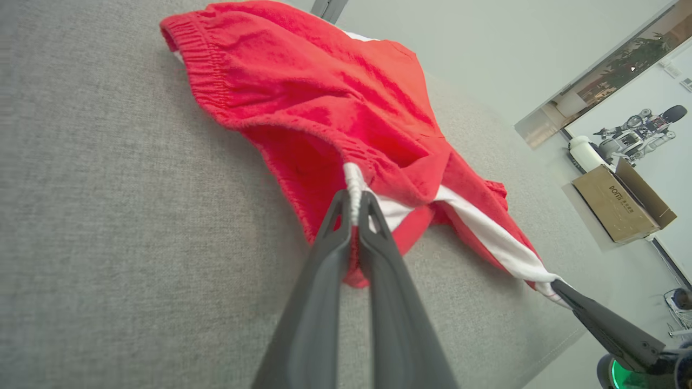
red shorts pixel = column 324, row 92
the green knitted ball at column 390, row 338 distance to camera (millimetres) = No green knitted ball in view.
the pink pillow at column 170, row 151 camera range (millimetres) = Can't see any pink pillow.
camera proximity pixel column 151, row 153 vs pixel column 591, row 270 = pixel column 151, row 153
